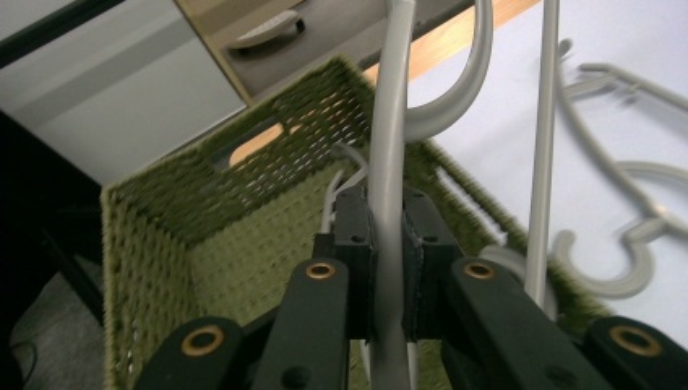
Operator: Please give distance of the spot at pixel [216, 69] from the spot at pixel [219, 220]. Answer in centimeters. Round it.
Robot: That's roughly 111 centimeters.
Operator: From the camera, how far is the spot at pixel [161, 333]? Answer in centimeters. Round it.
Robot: It's roughly 28 centimeters from the lens.
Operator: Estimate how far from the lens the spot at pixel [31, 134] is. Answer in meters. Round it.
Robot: 0.98 meters or so.
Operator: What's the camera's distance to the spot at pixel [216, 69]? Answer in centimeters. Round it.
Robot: The depth is 132 centimeters.
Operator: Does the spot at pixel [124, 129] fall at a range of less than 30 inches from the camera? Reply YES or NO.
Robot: NO.
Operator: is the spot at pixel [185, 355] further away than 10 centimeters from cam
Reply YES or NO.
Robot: NO.
